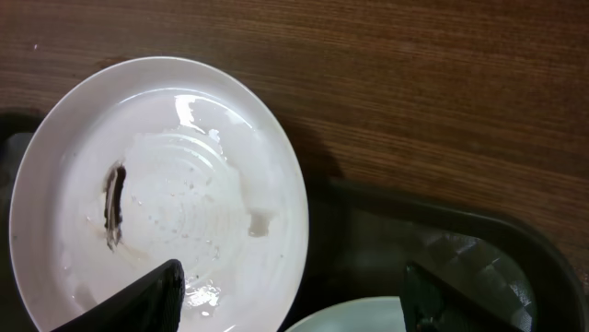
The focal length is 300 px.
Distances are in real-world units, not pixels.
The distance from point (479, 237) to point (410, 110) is 3.3 inches.
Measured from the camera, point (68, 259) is 7.4 inches away.
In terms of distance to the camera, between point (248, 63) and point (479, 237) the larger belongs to point (248, 63).
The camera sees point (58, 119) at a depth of 7.2 inches.
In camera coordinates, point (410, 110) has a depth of 7.4 inches.
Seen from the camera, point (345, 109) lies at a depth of 7.6 inches.
